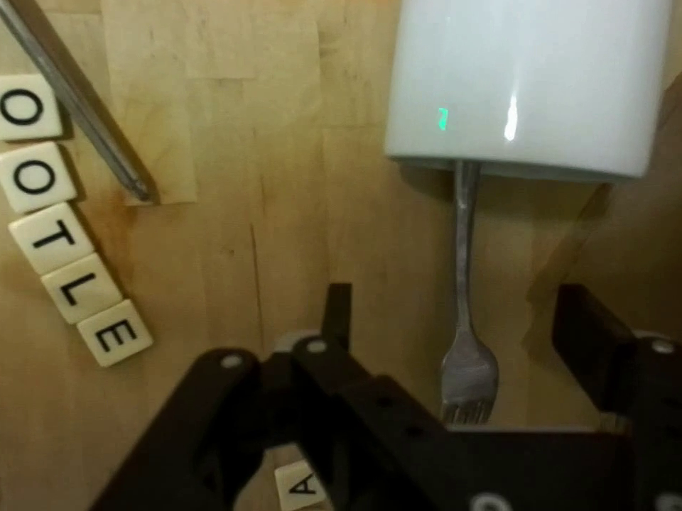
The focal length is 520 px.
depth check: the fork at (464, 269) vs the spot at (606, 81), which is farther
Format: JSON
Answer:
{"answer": "fork at (464, 269)"}
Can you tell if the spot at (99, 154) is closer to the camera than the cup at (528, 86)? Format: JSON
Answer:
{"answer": false}
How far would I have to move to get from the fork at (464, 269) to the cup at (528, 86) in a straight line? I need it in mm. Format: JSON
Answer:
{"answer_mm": 83}
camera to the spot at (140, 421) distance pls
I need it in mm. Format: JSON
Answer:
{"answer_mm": 192}
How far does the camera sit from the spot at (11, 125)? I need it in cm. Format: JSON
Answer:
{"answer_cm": 16.1}
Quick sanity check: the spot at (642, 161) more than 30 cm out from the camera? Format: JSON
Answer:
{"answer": false}
